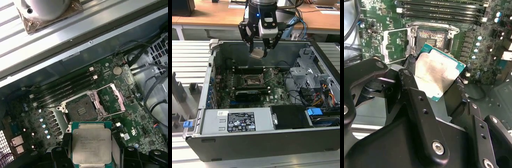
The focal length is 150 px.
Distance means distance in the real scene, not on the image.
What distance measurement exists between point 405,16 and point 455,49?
116 mm

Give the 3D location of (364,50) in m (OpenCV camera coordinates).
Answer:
(-0.134, -0.070, 0.308)

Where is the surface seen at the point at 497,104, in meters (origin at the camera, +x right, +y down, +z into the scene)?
(0.133, 0.038, 0.291)

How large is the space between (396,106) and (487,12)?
0.778 feet

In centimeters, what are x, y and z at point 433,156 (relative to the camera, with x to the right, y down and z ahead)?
(0.2, 2.8, 5.7)

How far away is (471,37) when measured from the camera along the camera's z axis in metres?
0.293

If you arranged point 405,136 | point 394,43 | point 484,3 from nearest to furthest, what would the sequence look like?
point 405,136, point 484,3, point 394,43

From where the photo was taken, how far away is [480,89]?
0.344 metres

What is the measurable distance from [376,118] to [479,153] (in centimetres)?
20.4

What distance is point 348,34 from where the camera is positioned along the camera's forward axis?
24.1 centimetres

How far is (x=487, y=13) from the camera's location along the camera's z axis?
252 mm

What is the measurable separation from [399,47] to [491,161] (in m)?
0.275

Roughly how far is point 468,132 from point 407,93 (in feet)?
0.142

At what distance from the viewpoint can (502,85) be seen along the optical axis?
30.1 cm

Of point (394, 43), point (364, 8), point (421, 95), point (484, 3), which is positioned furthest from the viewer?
point (394, 43)

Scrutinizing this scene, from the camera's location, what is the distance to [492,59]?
0.322 m

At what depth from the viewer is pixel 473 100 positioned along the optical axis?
0.314m

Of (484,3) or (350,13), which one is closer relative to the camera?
(484,3)

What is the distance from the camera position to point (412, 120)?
7.4 centimetres

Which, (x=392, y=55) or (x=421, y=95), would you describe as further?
(x=392, y=55)

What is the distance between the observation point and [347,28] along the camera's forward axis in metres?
0.293

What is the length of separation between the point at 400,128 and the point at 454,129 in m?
0.033

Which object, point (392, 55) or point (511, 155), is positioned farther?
point (392, 55)
